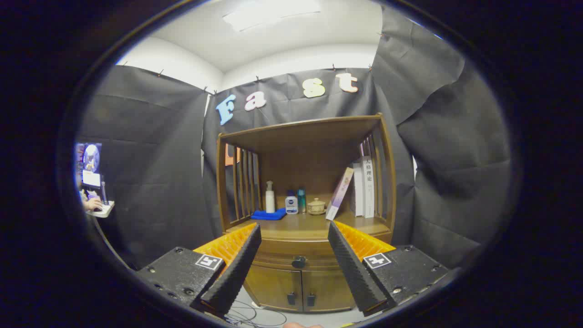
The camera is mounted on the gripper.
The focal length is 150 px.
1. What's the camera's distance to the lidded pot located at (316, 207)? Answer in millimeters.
620
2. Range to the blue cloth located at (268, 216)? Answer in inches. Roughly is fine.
23
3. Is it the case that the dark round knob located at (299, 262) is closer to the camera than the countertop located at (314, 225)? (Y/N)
Y
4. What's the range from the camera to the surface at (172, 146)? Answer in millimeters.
889
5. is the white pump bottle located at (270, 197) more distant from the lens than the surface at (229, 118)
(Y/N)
N
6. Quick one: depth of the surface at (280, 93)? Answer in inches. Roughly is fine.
50
